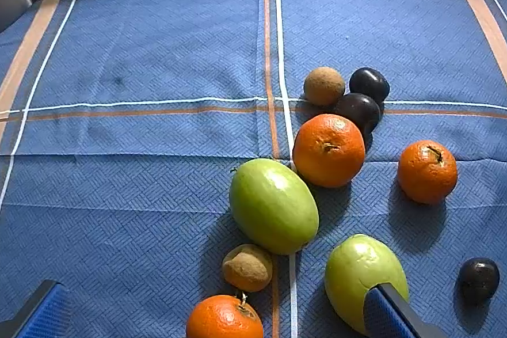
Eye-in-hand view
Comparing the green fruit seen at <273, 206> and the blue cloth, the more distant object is the blue cloth.
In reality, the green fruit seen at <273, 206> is 0.049 metres wide.
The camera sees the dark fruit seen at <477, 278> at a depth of 0.146 metres.
